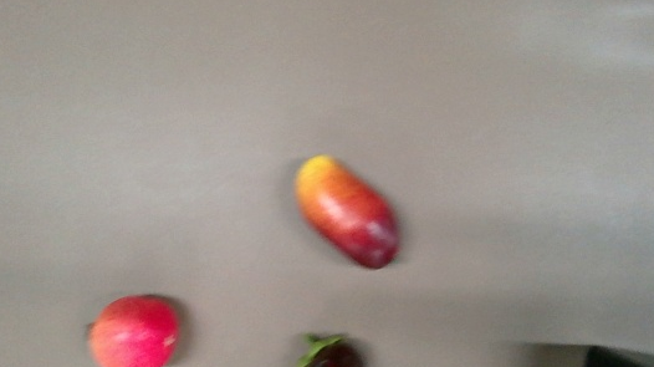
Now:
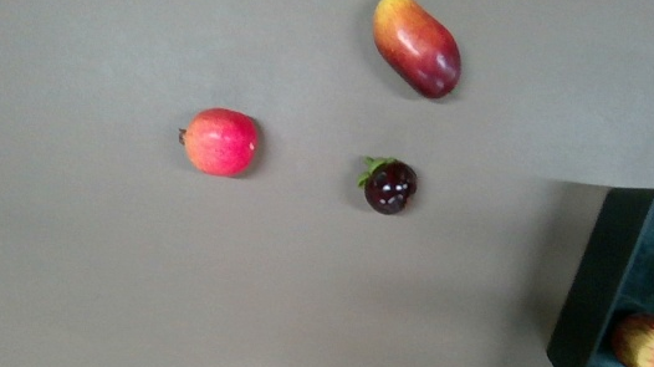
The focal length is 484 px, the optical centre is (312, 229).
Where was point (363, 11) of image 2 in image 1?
[287, 176]
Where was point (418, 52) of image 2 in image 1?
[350, 222]
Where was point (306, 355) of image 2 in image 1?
out of view
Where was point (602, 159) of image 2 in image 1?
[574, 317]
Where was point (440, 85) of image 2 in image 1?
[379, 254]
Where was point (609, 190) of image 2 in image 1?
[588, 350]
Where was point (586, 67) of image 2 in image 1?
[540, 218]
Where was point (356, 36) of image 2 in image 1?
[281, 202]
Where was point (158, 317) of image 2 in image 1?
out of view
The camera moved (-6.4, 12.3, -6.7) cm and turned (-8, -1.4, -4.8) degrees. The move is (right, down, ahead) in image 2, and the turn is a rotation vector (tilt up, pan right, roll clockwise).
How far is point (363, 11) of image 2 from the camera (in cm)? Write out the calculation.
In image 1: (287, 176)
Lens distortion: small
Corrected for the turn = (287, 176) rotated by (8, 1.4, 4.8) degrees = (306, 105)
Shift in y = 105 - 11 = 94 px
Pixels from centre = 105 - 229 = -124 px
Depth = (focal length × move down - pixels from centre × move ahead) / shift = (484 × 12.3 - (-124) × (-6.7)) / 94 = (5953.2 - 830.8) / 94 = 5122.4 / 94 = 54.5 cm
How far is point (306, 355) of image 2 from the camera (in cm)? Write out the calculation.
In image 1: out of view, so can't triangulate
Estimated depth ≈ 62.8 cm
